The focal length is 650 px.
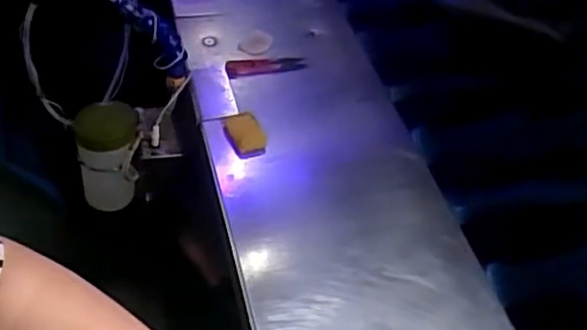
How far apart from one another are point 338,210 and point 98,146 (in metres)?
0.289

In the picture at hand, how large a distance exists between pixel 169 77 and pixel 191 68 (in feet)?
0.099

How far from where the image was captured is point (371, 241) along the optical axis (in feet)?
2.197

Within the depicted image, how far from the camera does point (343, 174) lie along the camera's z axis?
750mm

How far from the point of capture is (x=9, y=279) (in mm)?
317

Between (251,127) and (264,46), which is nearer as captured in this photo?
(251,127)

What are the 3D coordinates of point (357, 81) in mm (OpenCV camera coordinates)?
(80, -107, 831)

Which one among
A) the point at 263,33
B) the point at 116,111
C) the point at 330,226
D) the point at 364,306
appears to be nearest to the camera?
the point at 364,306

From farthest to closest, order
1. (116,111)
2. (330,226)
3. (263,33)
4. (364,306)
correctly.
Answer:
(263,33) → (116,111) → (330,226) → (364,306)

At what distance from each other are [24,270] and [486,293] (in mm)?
468

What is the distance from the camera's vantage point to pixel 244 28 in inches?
33.80

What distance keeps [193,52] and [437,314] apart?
0.420m

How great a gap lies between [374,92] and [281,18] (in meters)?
0.171

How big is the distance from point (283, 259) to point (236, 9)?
41.4cm

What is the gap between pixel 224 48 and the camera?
0.822 metres

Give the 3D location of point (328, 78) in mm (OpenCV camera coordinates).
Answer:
(43, -109, 823)

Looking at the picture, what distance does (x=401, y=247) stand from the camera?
66.8 centimetres

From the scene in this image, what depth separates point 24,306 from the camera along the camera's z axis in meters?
0.317

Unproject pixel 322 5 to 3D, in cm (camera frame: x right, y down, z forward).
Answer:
(4.1, -22.9, 92.6)

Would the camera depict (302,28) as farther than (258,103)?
Yes

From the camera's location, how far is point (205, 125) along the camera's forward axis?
2.396 feet

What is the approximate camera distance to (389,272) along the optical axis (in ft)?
2.120

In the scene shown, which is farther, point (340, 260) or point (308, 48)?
point (308, 48)
